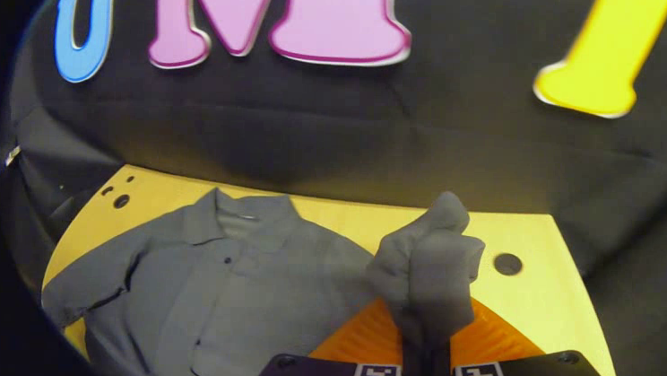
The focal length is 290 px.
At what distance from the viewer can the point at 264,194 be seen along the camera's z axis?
0.60m

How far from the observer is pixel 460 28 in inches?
8.99

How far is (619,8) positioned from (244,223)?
2.241 ft

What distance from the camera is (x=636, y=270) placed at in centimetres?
32.0

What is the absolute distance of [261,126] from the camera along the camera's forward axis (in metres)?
0.42

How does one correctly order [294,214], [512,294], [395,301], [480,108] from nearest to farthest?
[395,301] < [480,108] < [512,294] < [294,214]

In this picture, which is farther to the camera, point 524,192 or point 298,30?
point 524,192

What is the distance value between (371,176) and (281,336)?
0.32 metres

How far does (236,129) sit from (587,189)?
0.63 m

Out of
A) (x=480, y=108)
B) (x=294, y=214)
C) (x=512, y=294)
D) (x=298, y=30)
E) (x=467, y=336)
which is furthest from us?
(x=294, y=214)

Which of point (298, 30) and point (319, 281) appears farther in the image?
point (319, 281)

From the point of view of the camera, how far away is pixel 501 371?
5.8 centimetres

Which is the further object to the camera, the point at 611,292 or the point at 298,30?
the point at 611,292

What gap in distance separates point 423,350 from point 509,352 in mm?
31

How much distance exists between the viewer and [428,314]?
4.25 inches

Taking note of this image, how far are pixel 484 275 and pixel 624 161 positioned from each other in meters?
0.34

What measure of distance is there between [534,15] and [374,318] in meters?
0.32

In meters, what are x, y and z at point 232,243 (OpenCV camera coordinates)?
(-0.191, 0.115, 0.502)

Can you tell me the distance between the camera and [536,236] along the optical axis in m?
0.44

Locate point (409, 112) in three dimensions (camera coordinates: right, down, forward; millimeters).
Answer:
(92, -107, 339)

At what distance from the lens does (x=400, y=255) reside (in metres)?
0.14

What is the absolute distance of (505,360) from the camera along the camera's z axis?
6.3 centimetres

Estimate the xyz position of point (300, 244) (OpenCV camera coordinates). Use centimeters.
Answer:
(-6.0, 11.0, 49.2)
